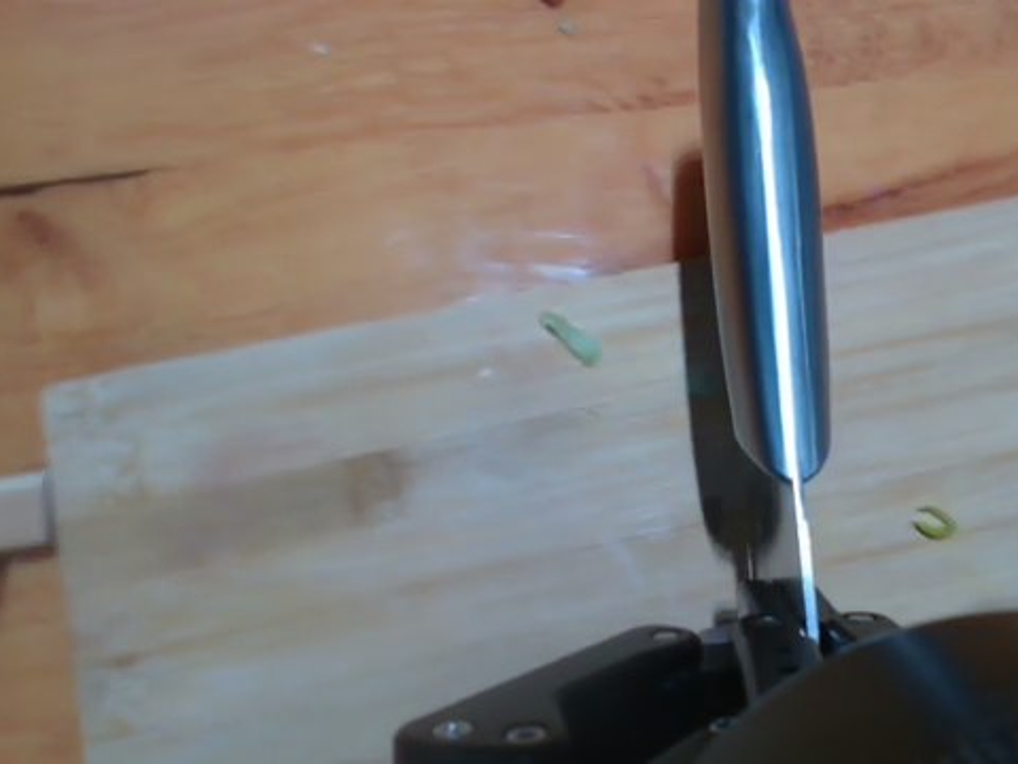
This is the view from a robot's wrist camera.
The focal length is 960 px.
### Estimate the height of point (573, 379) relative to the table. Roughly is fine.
17 millimetres

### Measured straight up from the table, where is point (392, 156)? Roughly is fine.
0 millimetres

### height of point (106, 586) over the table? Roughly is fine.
18 millimetres

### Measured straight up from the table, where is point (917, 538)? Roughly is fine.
17 millimetres

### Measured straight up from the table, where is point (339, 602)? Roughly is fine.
18 millimetres

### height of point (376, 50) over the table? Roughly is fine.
0 millimetres

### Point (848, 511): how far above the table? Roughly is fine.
17 millimetres

